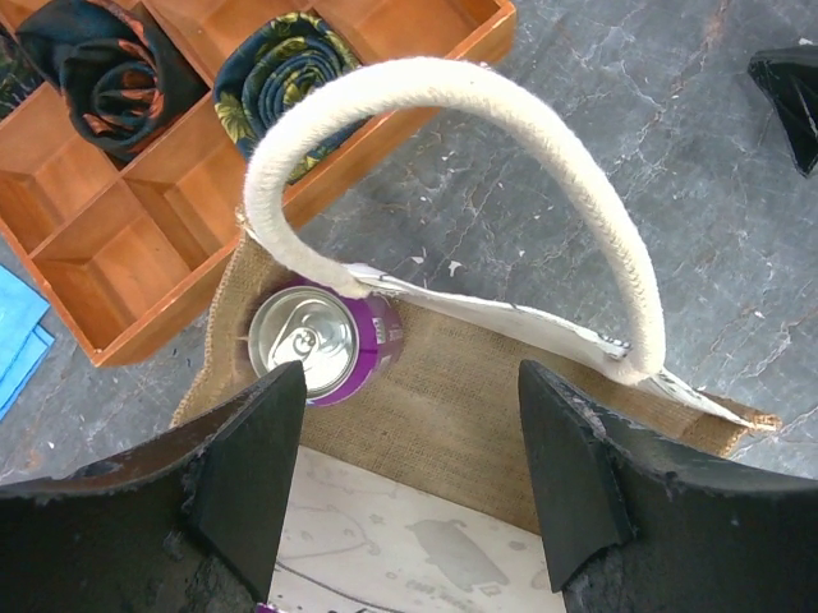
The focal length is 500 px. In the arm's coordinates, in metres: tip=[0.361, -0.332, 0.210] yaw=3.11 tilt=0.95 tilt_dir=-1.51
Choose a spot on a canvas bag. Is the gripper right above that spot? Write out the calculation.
Canvas bag: at (473, 383)
Spot straight below the gripper: (448, 352)
Offset right in the picture: about 0.016 m
Offset up in the picture: about -0.022 m
Picture right, in the arm's axes = (cos(yaw), sin(yaw)) = (cos(3.11), sin(3.11)) = (-1.000, 0.032)
Picture up, in the arm's axes = (-sin(yaw), cos(yaw)) = (-0.032, -1.000)
Move = offset right * picture right + offset up * picture up = 0.016 * (-1.000, 0.032) + (-0.022) * (-0.032, -1.000) = (-0.015, 0.023) m
Goal = tip + move = (0.361, -0.332) + (-0.015, 0.023) = (0.346, -0.309) m
Distance to move = sqrt((-0.015)^2 + 0.023^2) = 0.027 m
Lined up (within 0.02 m)? 0.027 >= 0.02, so no
